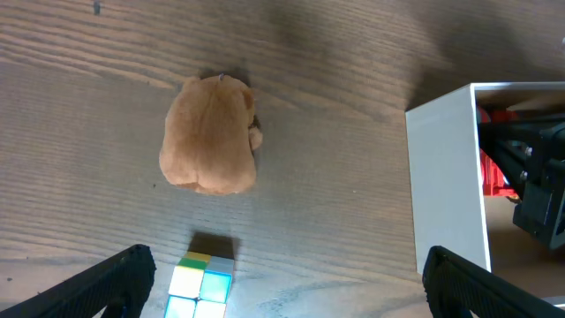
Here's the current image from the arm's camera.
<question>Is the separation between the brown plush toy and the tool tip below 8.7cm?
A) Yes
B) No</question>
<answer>B)</answer>
